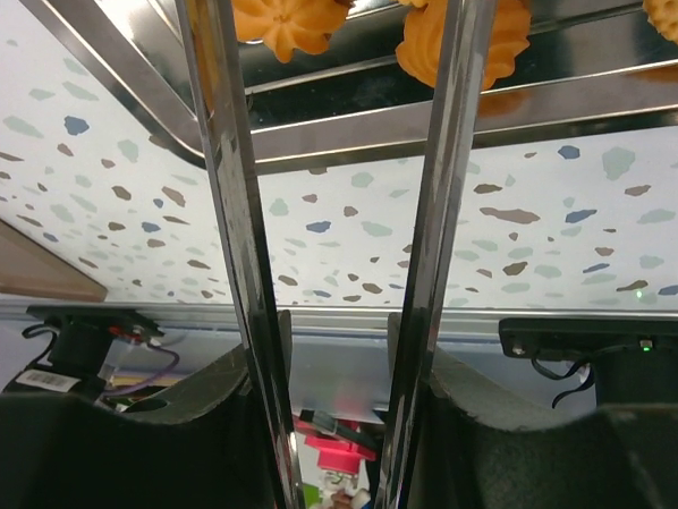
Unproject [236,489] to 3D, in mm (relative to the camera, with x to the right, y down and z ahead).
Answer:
(-17, 38, 71)

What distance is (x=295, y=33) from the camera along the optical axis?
0.15 meters

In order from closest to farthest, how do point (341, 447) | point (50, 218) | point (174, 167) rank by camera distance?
point (174, 167), point (50, 218), point (341, 447)

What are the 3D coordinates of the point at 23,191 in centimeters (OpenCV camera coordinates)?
(-22.5, -4.5, 31.8)

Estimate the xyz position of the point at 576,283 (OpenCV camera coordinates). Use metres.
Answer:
(0.155, 0.019, 0.288)

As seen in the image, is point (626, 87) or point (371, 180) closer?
point (626, 87)

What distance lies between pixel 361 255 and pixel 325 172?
0.287 feet

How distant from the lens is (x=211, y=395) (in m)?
0.08

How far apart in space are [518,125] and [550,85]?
0.02m

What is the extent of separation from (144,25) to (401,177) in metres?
0.13

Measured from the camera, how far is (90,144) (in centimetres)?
25.4

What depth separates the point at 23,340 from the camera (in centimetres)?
77.1

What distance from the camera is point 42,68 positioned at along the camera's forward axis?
209 millimetres

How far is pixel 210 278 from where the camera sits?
0.40 meters

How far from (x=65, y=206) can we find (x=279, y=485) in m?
0.31

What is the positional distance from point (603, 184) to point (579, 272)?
0.09 m

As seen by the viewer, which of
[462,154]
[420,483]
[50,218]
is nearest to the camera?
[462,154]

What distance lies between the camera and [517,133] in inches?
6.84

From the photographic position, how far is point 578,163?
0.20m

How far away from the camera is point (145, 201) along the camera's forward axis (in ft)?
0.98

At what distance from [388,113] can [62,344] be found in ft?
1.75

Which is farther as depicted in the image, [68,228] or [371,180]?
[68,228]

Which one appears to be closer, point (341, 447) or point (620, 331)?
point (620, 331)
